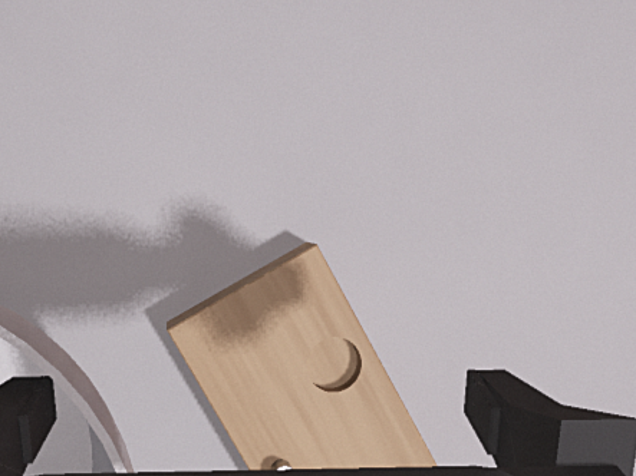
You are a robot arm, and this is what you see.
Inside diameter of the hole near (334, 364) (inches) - 0.7 inches
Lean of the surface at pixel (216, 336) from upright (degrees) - 90 deg
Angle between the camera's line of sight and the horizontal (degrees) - 78 deg
